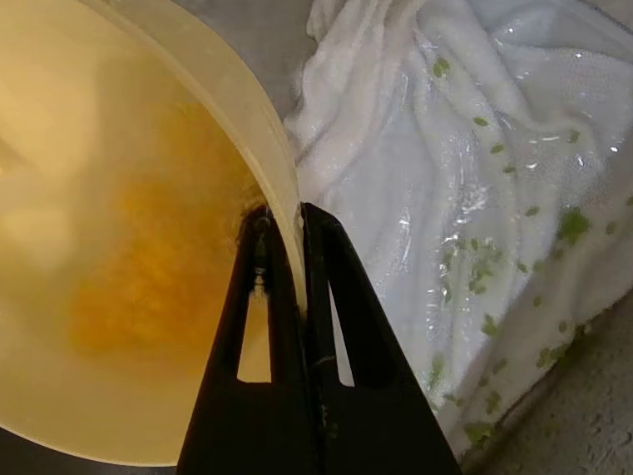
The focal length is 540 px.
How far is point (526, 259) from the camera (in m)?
0.329
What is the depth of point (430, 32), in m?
0.313
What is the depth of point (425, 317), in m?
0.363
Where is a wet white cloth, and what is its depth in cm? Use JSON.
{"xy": [518, 150], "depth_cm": 31.4}
